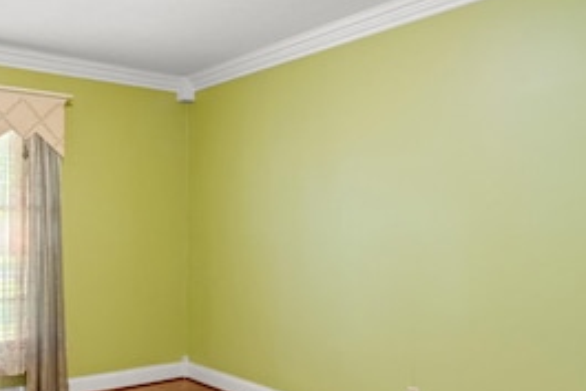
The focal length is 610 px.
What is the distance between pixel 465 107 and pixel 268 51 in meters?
1.60

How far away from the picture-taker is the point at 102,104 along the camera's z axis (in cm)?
467

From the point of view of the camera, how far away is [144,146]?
491 cm

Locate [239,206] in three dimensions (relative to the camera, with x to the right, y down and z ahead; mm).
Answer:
(-447, 89, 4701)

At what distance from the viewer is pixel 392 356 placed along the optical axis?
11.9 feet

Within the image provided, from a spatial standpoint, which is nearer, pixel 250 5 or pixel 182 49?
pixel 250 5

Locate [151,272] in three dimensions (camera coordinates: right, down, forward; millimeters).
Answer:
(-1211, 649, 4916)

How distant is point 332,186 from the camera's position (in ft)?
13.2

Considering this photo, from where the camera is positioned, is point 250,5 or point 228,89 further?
point 228,89

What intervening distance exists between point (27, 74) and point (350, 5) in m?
2.35

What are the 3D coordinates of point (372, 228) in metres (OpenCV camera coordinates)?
(0.44, 0.20, 3.76)

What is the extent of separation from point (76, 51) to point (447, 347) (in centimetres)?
317

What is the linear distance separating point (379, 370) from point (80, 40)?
290cm

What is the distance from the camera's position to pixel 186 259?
5155mm

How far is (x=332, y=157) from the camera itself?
402cm

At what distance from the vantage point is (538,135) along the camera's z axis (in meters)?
3.12

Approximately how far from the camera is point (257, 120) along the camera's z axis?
4.58 metres

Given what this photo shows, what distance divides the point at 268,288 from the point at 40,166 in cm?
189

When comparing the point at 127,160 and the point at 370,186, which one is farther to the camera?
the point at 127,160

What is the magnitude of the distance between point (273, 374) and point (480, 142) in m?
2.17

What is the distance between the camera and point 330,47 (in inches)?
160
